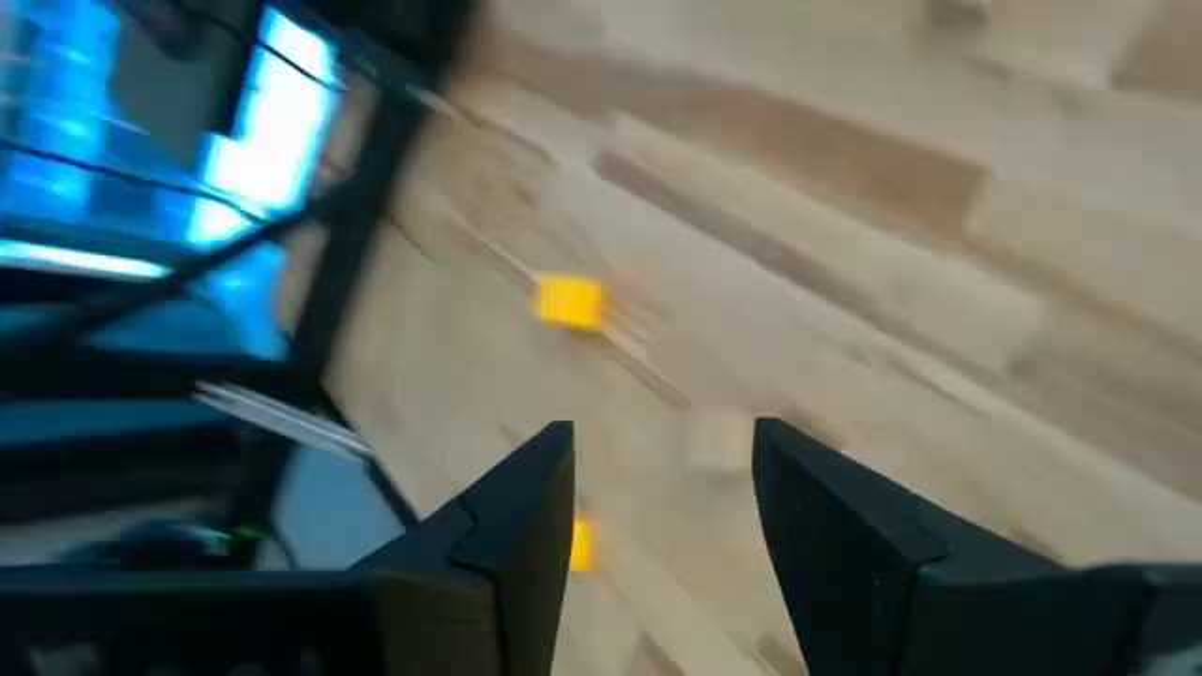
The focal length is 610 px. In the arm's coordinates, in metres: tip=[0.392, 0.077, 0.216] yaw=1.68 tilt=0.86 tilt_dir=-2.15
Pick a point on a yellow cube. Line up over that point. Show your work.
Yellow cube: pixel (570, 308)
Going straight down, the gripper lands at: (961, 434)
Gap right in the image: about -0.210 m
Gap up in the image: about 0.078 m
Image right, in the arm's axes = (cos(yaw), sin(yaw)) = (cos(1.68), sin(1.68)) = (-0.109, 0.994)
Image up, in the arm's axes = (-sin(yaw), cos(yaw)) = (-0.994, -0.109)
Move = gap right * image right + gap up * image up = -0.210 * (-0.109, 0.994) + 0.078 * (-0.994, -0.109) = (-0.055, -0.217) m
Target = tip + move = (0.392, 0.077) + (-0.055, -0.217) = (0.337, -0.140) m
Distance to move = sqrt((-0.055)^2 + (-0.217)^2) = 0.224 m
Lined up to begin with (within 0.02 m)? 0.224 >= 0.02, so no
